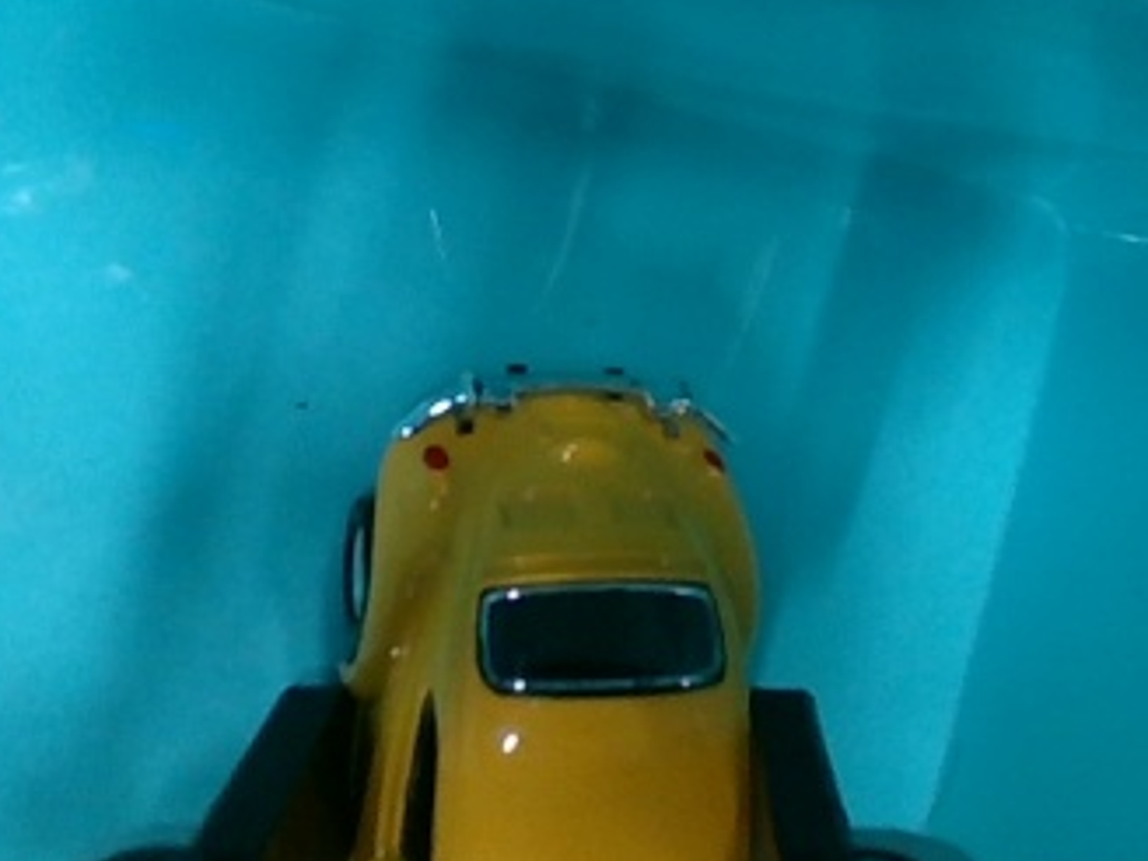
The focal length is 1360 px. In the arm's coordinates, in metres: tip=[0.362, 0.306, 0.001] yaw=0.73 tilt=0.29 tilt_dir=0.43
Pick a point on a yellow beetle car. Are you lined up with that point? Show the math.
Yellow beetle car: pixel (547, 558)
Where the gripper would land: (548, 762)
Error right in the picture ≈ -0.004 m
Error up in the picture ≈ 0.034 m
Picture right, in the arm's axes = (cos(yaw), sin(yaw)) = (cos(0.73), sin(0.73)) = (0.745, 0.667)
Picture up, in the arm's axes = (-sin(yaw), cos(yaw)) = (-0.667, 0.745)
Move = error right * picture right + error up * picture up = -0.004 * (0.745, 0.667) + 0.034 * (-0.667, 0.745) = (-0.026, 0.023) m
Goal = tip + move = (0.362, 0.306) + (-0.026, 0.023) = (0.336, 0.329) m
Distance to move = sqrt((-0.026)^2 + 0.023^2) = 0.035 m
Lined up (within 0.02 m)? 0.035 >= 0.02, so no
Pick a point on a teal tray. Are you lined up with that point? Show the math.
Teal tray: pixel (113, 22)
Where the gripper would land: (548, 762)
Error right in the picture ≈ -0.044 m
Error up in the picture ≈ 0.089 m
Picture right, in the arm's axes = (cos(yaw), sin(yaw)) = (cos(0.73), sin(0.73)) = (0.745, 0.667)
Picture up, in the arm's axes = (-sin(yaw), cos(yaw)) = (-0.667, 0.745)
Move = error right * picture right + error up * picture up = -0.044 * (0.745, 0.667) + 0.089 * (-0.667, 0.745) = (-0.092, 0.037) m
Goal = tip + move = (0.362, 0.306) + (-0.092, 0.037) = (0.270, 0.343) m
Distance to move = sqrt((-0.092)^2 + 0.037^2) = 0.099 m
Lined up (within 0.02 m)? 0.099 >= 0.02, so no
